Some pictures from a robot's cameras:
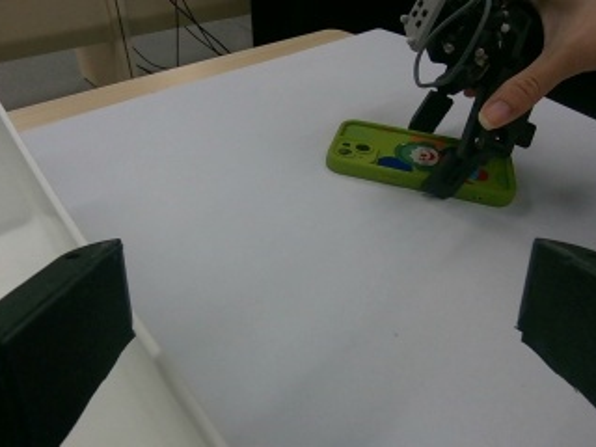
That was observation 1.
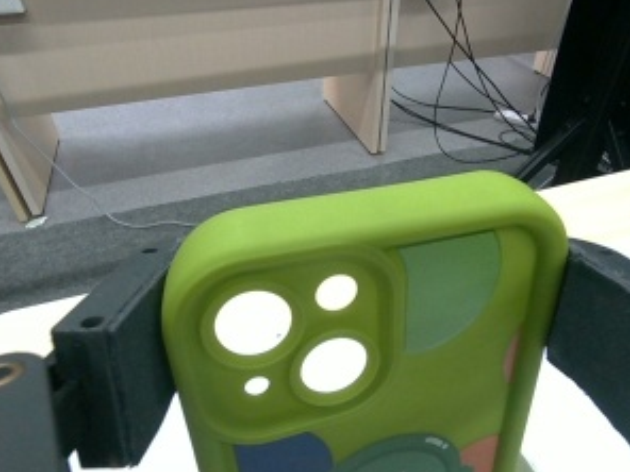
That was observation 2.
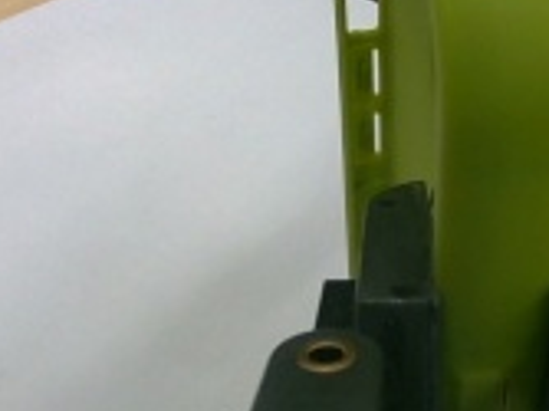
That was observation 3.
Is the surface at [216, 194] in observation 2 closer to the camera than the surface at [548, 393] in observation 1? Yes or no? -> No.
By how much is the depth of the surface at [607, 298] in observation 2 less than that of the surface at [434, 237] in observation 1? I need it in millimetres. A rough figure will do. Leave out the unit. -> 210
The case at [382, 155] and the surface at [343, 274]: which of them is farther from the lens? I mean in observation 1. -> case at [382, 155]
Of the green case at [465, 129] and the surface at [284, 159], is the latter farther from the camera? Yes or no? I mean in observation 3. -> Yes.
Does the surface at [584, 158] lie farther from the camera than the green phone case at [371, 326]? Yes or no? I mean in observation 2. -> Yes.
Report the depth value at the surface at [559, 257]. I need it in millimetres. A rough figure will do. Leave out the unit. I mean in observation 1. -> 81
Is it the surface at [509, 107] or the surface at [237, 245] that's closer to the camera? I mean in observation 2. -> surface at [237, 245]
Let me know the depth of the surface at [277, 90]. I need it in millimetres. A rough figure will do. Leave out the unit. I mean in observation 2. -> 2257
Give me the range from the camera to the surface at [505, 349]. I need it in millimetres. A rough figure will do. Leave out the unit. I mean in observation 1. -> 221
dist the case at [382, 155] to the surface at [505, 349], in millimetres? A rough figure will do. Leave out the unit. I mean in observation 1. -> 181
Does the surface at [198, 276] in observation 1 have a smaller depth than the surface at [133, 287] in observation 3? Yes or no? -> Yes.
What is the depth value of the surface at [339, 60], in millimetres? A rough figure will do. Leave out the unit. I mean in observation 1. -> 537
